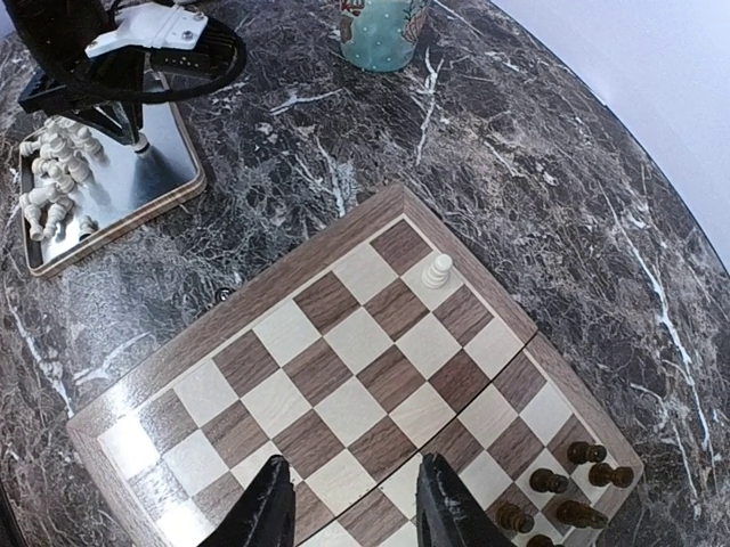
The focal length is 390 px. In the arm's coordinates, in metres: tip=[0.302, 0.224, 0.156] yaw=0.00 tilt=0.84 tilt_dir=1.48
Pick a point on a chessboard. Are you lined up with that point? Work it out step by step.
Chessboard: pixel (338, 365)
Where the gripper would land if lowered straight down: (335, 447)
Gap right in the image ≈ 0.001 m
Gap up in the image ≈ 0.048 m
Image right, in the arm's axes = (cos(yaw), sin(yaw)) = (cos(0.00), sin(0.00)) = (1.000, 0.000)
Image up, in the arm's axes = (-sin(yaw), cos(yaw)) = (0.000, 1.000)
Move = gap right · image right + gap up · image up = 0.001 · (1.000, 0.000) + 0.048 · (0.000, 1.000) = (0.001, 0.048) m
Goal = tip + move = (0.302, 0.224) + (0.001, 0.048) = (0.303, 0.272) m
Length of the move = √(0.001² + 0.048²) = 0.048 m
Lined up (within 0.02 m)? 0.048 ≥ 0.02, so no
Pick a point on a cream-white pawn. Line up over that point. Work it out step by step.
Cream-white pawn: pixel (437, 272)
Where the gripper would land if lowered straight down: (335, 447)
Gap right in the image ≈ 0.058 m
Gap up in the image ≈ 0.100 m
Image right, in the arm's axes = (cos(yaw), sin(yaw)) = (cos(0.00), sin(0.00)) = (1.000, 0.000)
Image up, in the arm's axes = (-sin(yaw), cos(yaw)) = (0.000, 1.000)
Move = gap right · image right + gap up · image up = 0.058 · (1.000, 0.000) + 0.100 · (0.000, 1.000) = (0.058, 0.100) m
Goal = tip + move = (0.302, 0.224) + (0.058, 0.100) = (0.360, 0.324) m
Length of the move = √(0.058² + 0.100²) = 0.116 m
Lined up before moving (within 0.02 m)? 0.116 ≥ 0.02, so no
